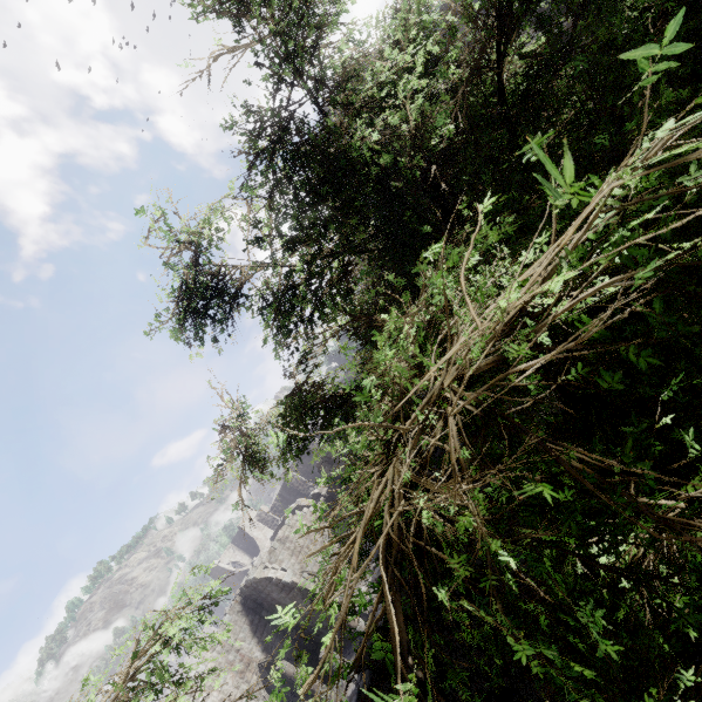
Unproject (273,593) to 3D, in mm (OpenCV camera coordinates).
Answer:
(-4541, 14201, 22286)

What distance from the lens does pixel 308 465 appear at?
132 feet

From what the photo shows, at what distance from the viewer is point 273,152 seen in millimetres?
4047

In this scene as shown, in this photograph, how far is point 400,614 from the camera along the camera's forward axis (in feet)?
4.23

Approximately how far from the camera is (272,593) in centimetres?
2233

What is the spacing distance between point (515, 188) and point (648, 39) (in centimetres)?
145

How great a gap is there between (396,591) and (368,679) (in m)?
6.55

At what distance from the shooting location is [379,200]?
4815mm

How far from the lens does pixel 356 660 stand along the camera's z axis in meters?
1.33

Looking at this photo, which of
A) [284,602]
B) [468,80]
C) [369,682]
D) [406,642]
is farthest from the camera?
[284,602]

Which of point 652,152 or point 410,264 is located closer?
point 652,152

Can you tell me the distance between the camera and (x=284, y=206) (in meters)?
4.65

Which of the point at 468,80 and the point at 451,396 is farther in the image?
the point at 468,80

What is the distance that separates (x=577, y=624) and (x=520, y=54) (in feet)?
15.1

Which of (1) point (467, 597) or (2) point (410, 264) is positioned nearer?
(2) point (410, 264)

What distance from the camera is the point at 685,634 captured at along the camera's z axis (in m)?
2.24

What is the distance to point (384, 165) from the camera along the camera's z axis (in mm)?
4365

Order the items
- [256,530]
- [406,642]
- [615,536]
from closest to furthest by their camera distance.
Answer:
[615,536]
[406,642]
[256,530]

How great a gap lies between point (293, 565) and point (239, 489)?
943 inches

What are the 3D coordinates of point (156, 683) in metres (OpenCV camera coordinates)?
(-1.45, 2.47, 2.84)

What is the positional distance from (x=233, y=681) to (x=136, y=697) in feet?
78.6

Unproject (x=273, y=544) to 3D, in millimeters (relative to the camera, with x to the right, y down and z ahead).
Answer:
(-5496, 13692, 26907)

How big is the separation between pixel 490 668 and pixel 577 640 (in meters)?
8.15
